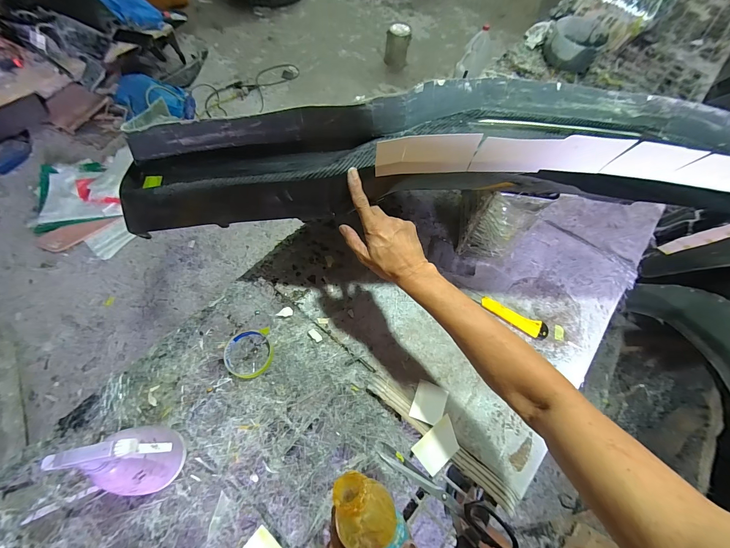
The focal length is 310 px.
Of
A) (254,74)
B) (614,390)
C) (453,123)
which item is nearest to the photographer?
(453,123)

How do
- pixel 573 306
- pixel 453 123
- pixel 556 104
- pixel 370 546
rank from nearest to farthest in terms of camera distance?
pixel 370 546, pixel 453 123, pixel 556 104, pixel 573 306

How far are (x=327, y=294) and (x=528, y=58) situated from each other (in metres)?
1.085

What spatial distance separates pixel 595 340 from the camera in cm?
65.4

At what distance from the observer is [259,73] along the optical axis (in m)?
1.942

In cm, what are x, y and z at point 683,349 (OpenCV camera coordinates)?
(121.6, 28.9, 118.8)

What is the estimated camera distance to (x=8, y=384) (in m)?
1.087

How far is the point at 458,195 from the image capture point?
0.781 m

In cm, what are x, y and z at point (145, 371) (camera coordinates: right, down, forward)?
(-37.0, 16.3, 52.4)

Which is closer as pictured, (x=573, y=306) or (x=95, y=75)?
(x=573, y=306)

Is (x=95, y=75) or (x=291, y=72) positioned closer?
(x=95, y=75)

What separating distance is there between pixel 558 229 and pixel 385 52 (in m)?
1.885

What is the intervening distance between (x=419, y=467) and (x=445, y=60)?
7.989 ft

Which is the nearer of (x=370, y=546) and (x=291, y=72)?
(x=370, y=546)

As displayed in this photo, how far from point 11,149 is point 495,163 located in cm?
224.8

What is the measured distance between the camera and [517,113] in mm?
542

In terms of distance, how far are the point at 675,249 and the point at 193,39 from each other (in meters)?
2.814

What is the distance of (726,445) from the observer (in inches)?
36.46

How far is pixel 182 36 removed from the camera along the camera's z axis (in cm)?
201.4

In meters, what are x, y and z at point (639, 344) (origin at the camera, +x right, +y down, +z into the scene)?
(1.185, 0.306, 1.344)

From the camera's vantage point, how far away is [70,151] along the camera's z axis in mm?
1581

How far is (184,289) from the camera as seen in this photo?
53.98 inches

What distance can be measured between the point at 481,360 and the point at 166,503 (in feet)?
1.627
